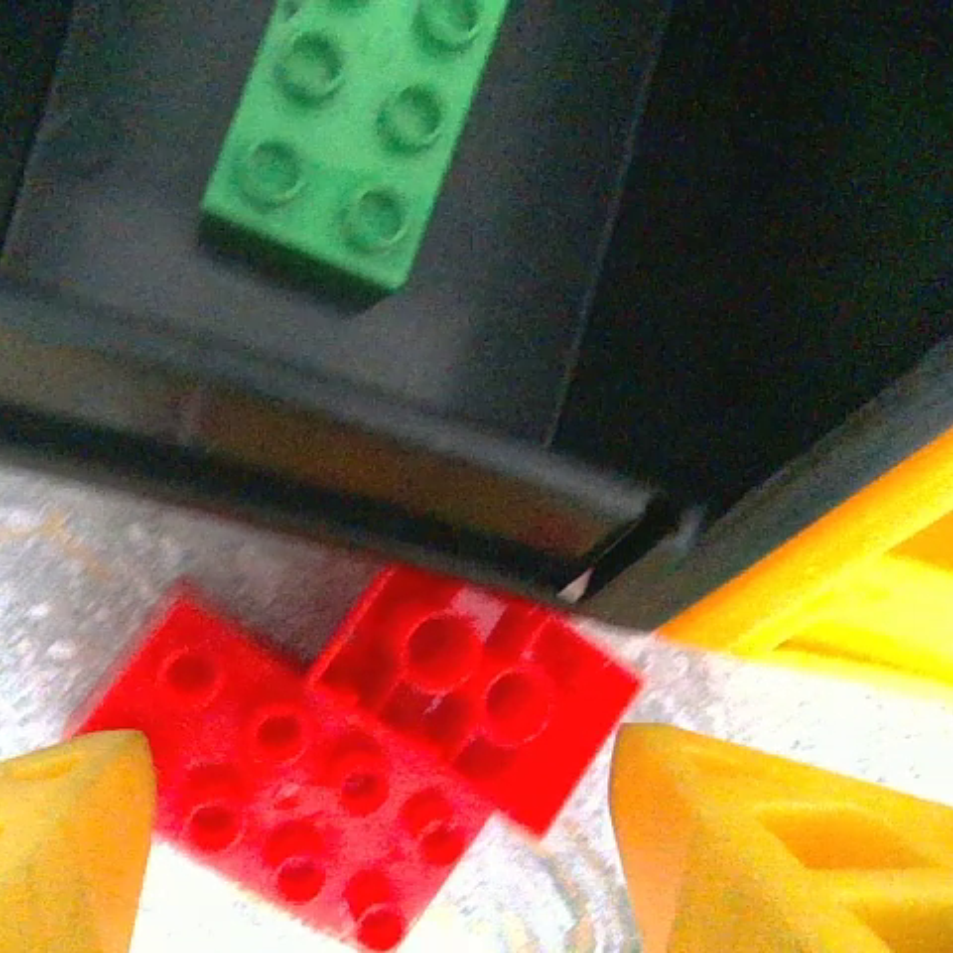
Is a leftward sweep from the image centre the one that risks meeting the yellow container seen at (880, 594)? no
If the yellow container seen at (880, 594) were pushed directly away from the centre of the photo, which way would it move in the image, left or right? right
